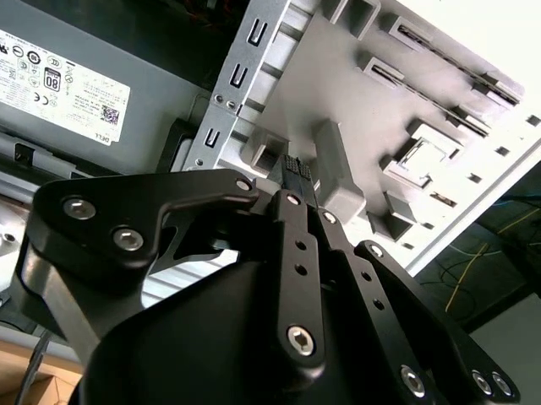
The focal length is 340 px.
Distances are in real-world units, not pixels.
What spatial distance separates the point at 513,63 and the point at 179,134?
0.324 metres

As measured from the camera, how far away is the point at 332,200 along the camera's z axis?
0.238 meters

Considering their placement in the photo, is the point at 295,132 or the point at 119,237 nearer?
the point at 119,237

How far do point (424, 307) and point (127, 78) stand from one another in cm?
18.2

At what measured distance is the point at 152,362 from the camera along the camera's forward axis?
0.055 metres

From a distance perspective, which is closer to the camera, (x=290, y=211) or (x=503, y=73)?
(x=290, y=211)

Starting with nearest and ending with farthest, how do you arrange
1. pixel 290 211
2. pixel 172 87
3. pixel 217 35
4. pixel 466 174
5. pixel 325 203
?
pixel 290 211 < pixel 172 87 < pixel 325 203 < pixel 217 35 < pixel 466 174

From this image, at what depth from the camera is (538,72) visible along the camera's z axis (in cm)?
32.0

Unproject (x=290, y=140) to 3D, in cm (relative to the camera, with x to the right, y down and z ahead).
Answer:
(2.3, -6.6, 36.6)

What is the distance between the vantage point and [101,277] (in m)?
0.068

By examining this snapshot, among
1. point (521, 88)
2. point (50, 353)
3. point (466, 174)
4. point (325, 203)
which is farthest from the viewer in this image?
point (50, 353)

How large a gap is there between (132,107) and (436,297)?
6.014 feet

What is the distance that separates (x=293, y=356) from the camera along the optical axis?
2.36 inches

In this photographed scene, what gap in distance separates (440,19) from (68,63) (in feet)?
0.986

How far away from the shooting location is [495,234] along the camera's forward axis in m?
1.414

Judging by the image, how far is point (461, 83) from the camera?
1.057ft

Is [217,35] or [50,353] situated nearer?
[217,35]

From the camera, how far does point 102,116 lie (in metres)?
0.198

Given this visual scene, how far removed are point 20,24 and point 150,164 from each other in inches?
3.76

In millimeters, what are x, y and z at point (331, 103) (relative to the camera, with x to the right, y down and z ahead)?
(63, -99, 340)

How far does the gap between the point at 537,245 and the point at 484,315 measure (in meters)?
0.492

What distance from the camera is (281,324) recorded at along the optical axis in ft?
0.214

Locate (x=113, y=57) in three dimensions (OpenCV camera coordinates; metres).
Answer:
(-0.084, -0.077, 0.179)
